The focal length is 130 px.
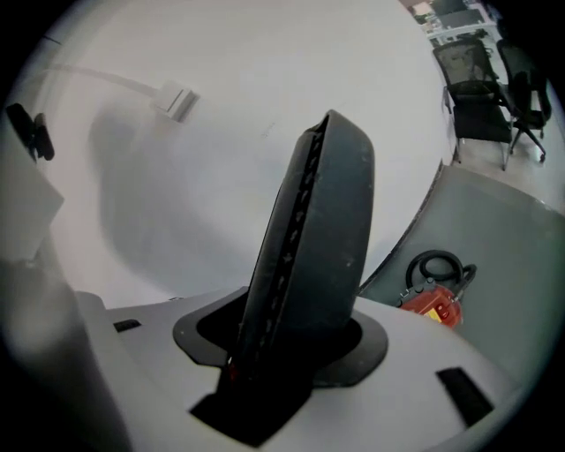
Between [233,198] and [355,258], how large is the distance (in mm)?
379

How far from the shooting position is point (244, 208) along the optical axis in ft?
1.32

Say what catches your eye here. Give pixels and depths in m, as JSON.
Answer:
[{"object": "dark floor nozzle", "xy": [327, 195], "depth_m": 0.064}]

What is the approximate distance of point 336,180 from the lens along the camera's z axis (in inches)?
2.60

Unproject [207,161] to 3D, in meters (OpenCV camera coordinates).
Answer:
(-0.205, -0.173, 0.319)

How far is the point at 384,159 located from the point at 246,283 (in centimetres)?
80.2

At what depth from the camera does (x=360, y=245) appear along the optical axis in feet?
0.21

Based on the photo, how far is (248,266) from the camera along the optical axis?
0.50 m

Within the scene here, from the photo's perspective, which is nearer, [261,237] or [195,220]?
[195,220]

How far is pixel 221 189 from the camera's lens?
36.1 cm

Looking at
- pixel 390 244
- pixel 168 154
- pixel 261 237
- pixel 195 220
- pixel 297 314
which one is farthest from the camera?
pixel 390 244

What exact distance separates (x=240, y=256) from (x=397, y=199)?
0.82 m

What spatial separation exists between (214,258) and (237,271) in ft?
0.35

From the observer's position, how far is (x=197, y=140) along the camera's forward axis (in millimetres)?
288

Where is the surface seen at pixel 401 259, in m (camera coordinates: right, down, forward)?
(0.832, 0.251, 0.737)

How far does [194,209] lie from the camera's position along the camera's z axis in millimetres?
362

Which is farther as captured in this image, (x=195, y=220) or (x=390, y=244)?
(x=390, y=244)

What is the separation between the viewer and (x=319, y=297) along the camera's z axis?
0.06m
